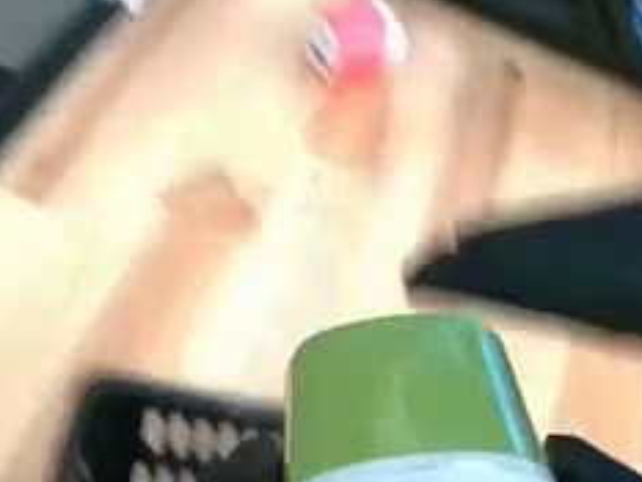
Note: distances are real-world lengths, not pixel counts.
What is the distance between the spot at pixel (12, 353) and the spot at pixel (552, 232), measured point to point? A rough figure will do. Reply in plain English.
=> ~8 in
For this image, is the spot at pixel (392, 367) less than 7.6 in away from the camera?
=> yes
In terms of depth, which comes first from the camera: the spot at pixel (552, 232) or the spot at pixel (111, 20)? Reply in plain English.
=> The spot at pixel (552, 232) is nearer.
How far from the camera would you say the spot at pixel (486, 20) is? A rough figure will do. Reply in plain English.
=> Estimated at 20 in.
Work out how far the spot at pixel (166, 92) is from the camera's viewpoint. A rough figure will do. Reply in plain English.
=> It's 16 in away.
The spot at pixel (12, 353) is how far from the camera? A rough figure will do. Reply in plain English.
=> Depth: 12 in.
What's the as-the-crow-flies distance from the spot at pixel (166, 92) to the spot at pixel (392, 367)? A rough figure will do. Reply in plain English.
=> I'd say 12 in.
